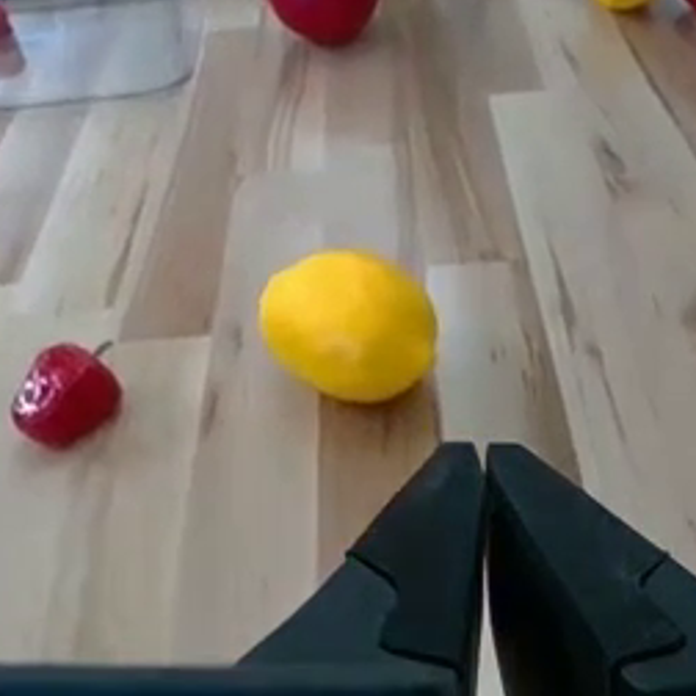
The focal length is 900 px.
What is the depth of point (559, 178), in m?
0.418
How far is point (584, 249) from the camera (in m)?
0.377
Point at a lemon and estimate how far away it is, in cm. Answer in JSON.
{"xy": [349, 327], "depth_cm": 30.1}
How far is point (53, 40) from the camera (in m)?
0.561
